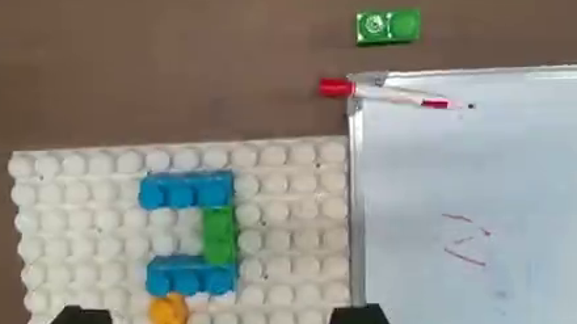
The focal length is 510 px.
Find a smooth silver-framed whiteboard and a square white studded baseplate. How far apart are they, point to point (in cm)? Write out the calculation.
Smooth silver-framed whiteboard: pixel (487, 210), depth ~ 55.1 cm
Square white studded baseplate: pixel (88, 239), depth ~ 57.4 cm
Difference across the image ~ 44.3 cm
Depth difference = 57.4 - 55.1 = 2.3 cm
Straight-line distance = sqrt(difference across the image**2 + depth difference**2) = sqrt(44.3**2 + 2.3**2) = 44.4 cm
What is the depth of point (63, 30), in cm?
58.0
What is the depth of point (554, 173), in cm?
54.3
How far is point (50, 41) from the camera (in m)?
0.58
